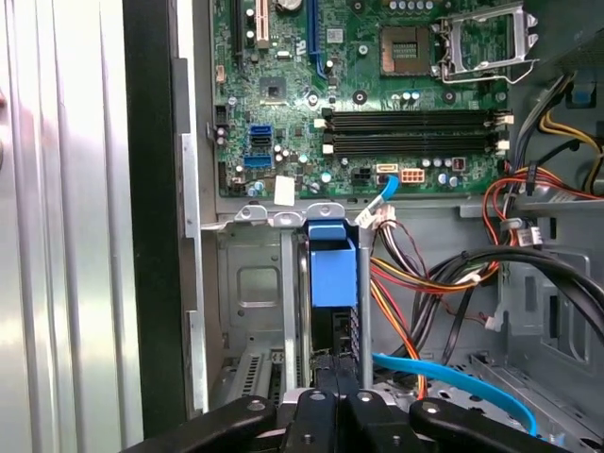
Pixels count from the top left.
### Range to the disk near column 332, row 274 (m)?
around 0.175 m

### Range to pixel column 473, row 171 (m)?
around 0.316 m

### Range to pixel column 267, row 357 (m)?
around 0.313 m

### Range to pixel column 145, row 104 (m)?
around 0.154 m

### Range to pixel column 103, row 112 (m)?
around 0.323 m

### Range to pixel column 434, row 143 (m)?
around 0.309 m

